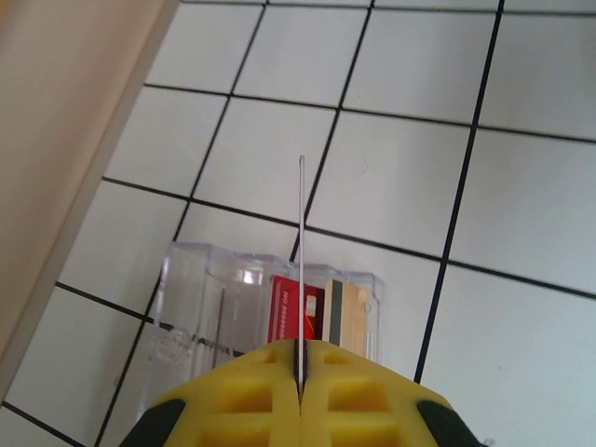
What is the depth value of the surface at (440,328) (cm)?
22.8 cm.
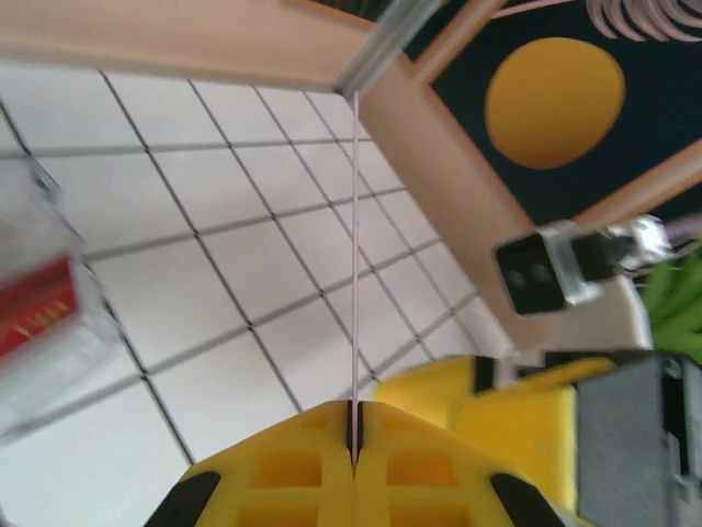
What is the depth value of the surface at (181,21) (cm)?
47.9 cm.
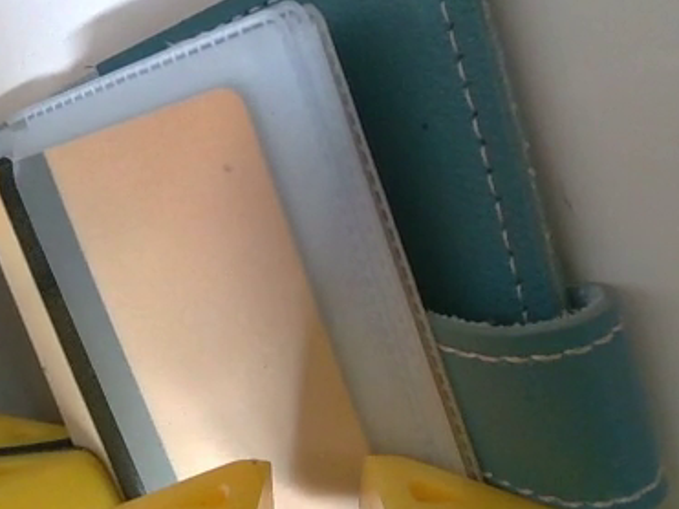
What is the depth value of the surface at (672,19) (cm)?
6.4 cm.
